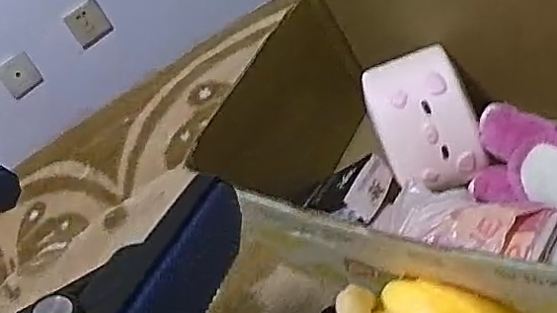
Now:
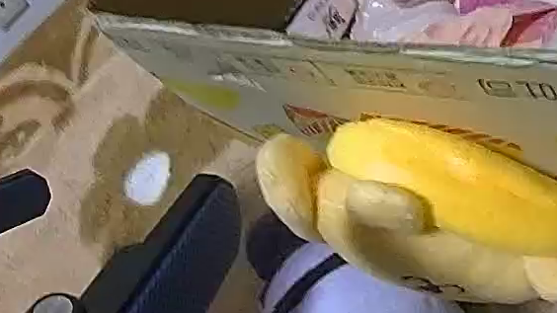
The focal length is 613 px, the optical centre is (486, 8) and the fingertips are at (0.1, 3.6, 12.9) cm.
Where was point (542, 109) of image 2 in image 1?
[533, 287]
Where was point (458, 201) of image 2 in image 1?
out of view
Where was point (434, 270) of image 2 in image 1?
out of view
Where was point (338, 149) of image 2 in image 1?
[391, 298]
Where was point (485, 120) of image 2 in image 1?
[493, 288]
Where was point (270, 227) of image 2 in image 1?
out of view
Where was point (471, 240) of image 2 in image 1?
out of view
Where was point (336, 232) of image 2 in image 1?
out of view
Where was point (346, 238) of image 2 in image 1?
out of view
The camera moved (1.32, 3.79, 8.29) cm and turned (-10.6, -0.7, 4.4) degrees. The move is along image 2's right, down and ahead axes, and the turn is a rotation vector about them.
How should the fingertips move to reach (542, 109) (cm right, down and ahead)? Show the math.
In image 1: (533, 287)
Lens distortion: too large to triangulate
Estimated depth ≈ 14.2 cm
Right of the camera = (x − centre x) × depth ÷ focal length = (542 − 486) × 14.2 ÷ 613 = 1.3 cm
Down from the camera = (y − centre y) × depth ÷ focal length = (109 − 8) × 14.2 ÷ 613 = 2.3 cm
Offset = (right, down, depth) − fingertips = (1.3, 2.3, 14.2) − (0.1, 3.6, 12.9) = (1.2, -1.3, 1.3) cm
Would the fingertips close on that exact spot? no
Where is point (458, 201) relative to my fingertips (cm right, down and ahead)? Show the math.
In image 1: out of view, so can't triangulate
Estimated depth ≈ 14.6 cm
Right of the camera ≈ -0.7 cm
Down from the camera ≈ 4.8 cm
Offset = (right, down, depth) − fingertips = (-0.7, 4.8, 14.6) − (0.1, 3.6, 12.9) = (-0.8, 1.2, 1.7) cm
Would the fingertips close on that exact spot? maybe
